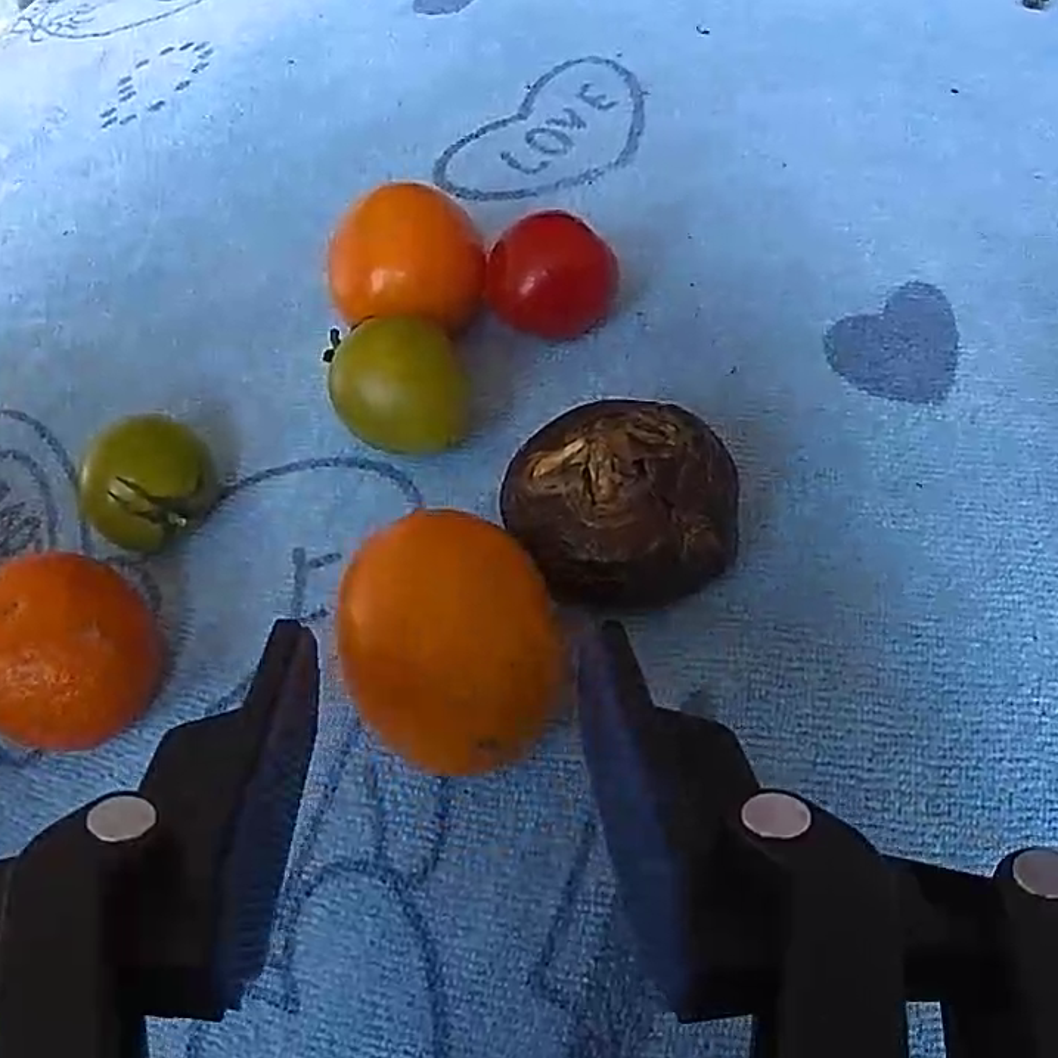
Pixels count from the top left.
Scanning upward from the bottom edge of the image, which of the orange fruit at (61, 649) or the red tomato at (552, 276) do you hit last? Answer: The red tomato
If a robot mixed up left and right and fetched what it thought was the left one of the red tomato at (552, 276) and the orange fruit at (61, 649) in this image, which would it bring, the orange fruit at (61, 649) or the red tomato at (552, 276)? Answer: The red tomato
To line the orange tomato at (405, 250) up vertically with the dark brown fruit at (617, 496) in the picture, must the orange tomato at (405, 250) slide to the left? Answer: No
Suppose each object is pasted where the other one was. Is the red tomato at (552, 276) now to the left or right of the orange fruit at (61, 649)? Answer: Left
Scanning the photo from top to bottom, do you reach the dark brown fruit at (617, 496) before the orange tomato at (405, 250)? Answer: No
